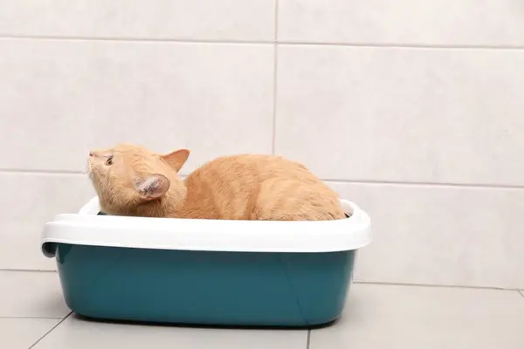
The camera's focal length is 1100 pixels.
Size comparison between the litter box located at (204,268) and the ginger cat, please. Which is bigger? The litter box wins.
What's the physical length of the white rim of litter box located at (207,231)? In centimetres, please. It measures roughly 48 centimeters.
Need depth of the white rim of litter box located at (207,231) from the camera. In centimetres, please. Estimated at 163 centimeters.
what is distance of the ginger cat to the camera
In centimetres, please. That's 175 centimeters.
